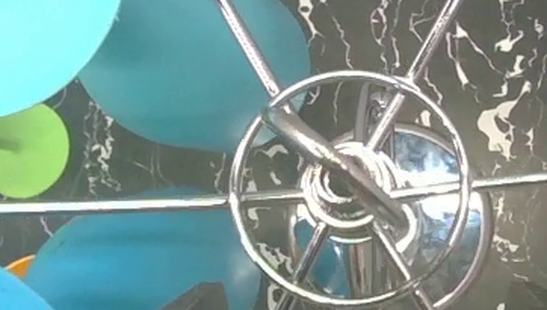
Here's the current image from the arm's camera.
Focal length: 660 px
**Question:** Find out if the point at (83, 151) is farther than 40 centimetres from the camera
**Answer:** yep

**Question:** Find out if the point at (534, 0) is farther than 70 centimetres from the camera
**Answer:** nope

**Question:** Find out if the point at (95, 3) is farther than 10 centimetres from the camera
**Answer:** yep

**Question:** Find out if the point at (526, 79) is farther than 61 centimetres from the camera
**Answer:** nope

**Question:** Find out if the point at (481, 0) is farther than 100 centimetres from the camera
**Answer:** nope

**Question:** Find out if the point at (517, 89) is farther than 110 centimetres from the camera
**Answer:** nope

